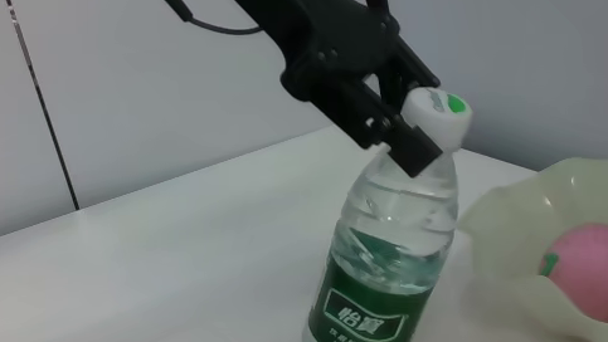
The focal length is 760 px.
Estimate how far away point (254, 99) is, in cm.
90.1
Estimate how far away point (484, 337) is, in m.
0.468
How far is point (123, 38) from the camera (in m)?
0.824
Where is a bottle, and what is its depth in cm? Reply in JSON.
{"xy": [394, 230], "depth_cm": 39.9}
